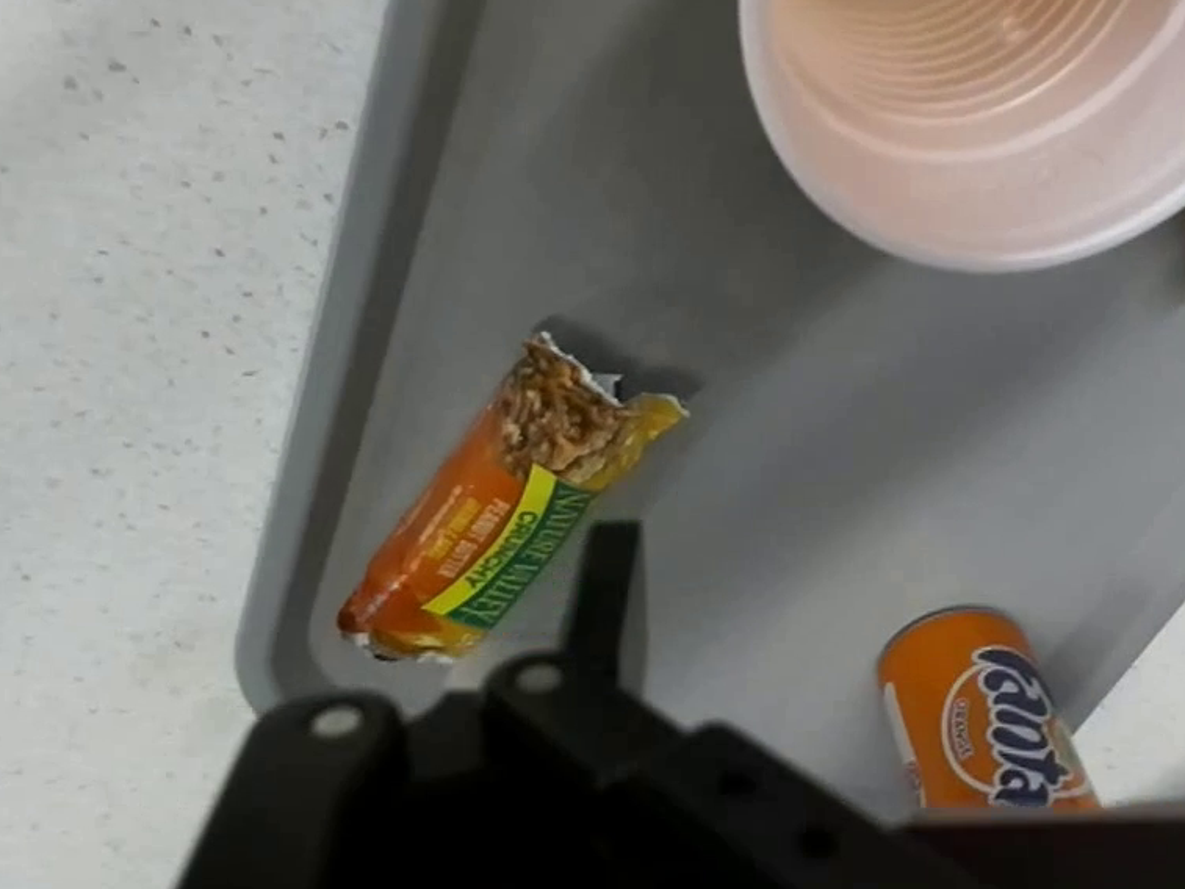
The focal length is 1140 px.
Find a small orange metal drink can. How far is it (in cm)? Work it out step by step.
Location: (980, 709)
Edge pixels: (899, 754), (1047, 696)
Size in the image = √((1047 − 899)² + (754 − 696)²) = 159 px
Actual size ≈ 5.3 cm
Distance from the camera = focal length × actual size ÷ size in the image = 1140 × 5.3 ÷ 159 = 38.0 cm
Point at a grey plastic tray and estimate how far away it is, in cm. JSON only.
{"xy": [947, 429], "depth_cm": 36.8}
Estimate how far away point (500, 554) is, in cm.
34.1
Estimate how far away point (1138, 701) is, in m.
0.47
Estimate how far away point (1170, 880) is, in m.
0.09
